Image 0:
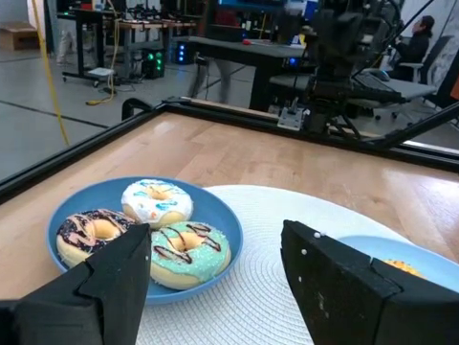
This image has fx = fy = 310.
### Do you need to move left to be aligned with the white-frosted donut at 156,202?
yes

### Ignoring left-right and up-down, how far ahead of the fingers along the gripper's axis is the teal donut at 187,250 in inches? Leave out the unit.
6.0

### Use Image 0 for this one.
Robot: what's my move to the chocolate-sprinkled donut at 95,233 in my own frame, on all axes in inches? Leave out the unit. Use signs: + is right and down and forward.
-3.9, +4.0, +6.7

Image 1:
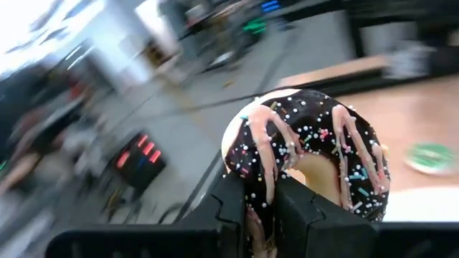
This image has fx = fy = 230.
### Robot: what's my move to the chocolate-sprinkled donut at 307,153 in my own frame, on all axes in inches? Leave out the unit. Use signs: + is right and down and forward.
+0.8, -0.5, -0.3

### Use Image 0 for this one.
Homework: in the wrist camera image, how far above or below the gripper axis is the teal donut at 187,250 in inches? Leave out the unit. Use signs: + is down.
+4.3

